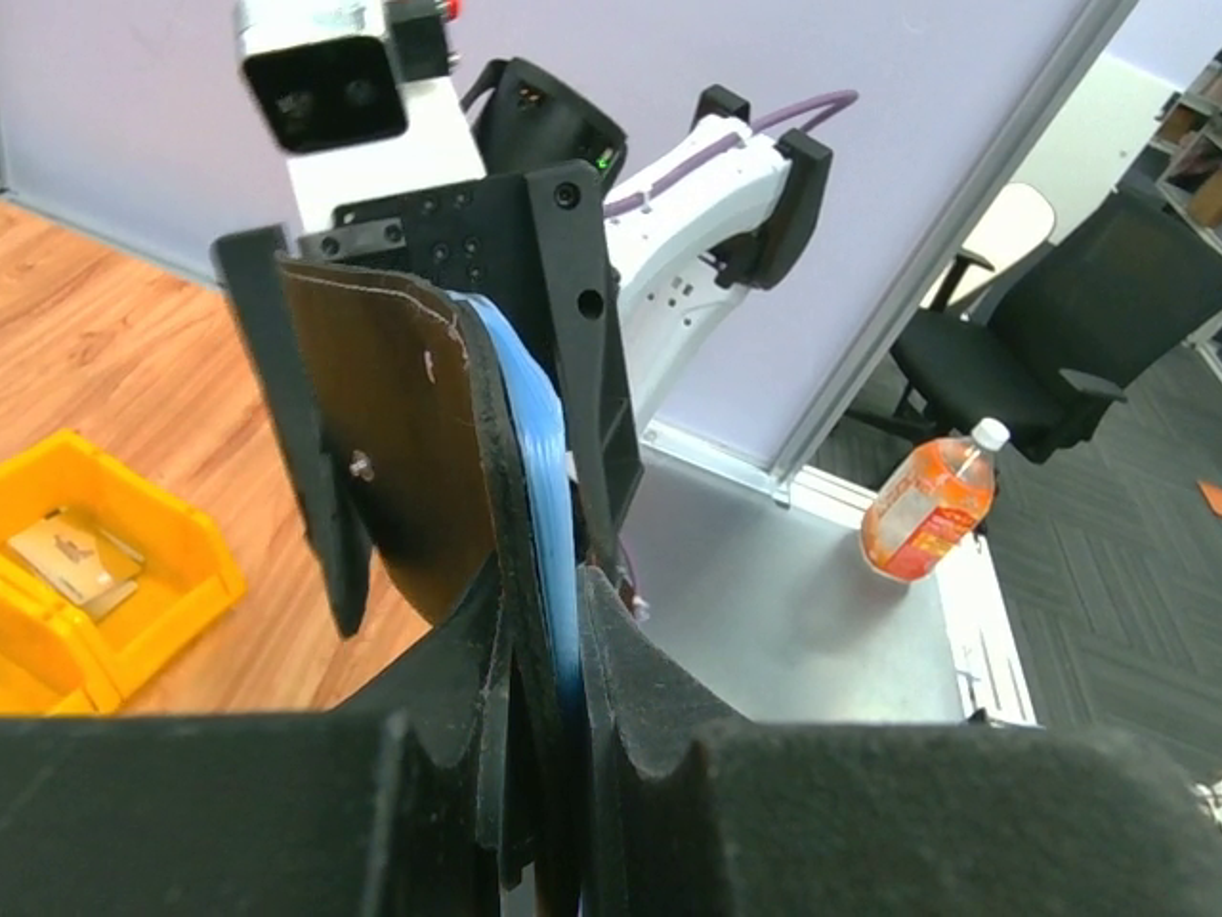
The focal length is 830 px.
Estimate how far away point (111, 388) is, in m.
0.771
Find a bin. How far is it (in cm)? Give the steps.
Position in the image: (62, 472)
Endpoints: (3, 464), (197, 634)
Size in the image = √((197 − 3)² + (634 − 464)²) = 258 px
Actual size ≈ 18.5 cm
Depth = focal length × actual size ÷ size in the image = 830 × 18.5 ÷ 258 = 59.5 cm
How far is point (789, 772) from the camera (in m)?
0.033
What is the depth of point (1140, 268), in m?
2.250
